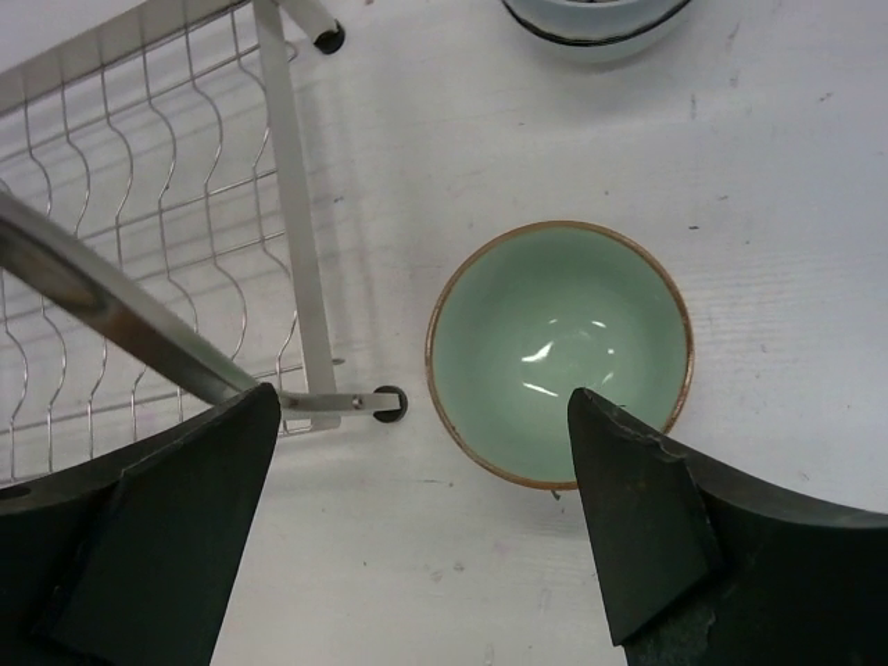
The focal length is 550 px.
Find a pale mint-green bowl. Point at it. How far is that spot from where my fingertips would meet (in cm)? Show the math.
Where the fingertips would meet: pixel (421, 401), depth ≈ 14.9 cm
Pale mint-green bowl: pixel (559, 308), depth ≈ 28.7 cm
Forward = object depth - fingertip depth = 28.7 - 14.9 = 13.8 cm
Right of the fingertips ≈ 6.7 cm
Down from the fingertips ≈ -3.4 cm
Straight-line distance = sqrt(forward^2 + right^2 + down^2) = sqrt(13.8^2 + 6.7^2 + (-3.4)^2) = 15.7 cm
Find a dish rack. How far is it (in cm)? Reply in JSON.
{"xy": [149, 132], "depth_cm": 43.2}
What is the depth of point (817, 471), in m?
0.268
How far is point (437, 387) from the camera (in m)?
0.264
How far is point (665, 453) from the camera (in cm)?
9.8
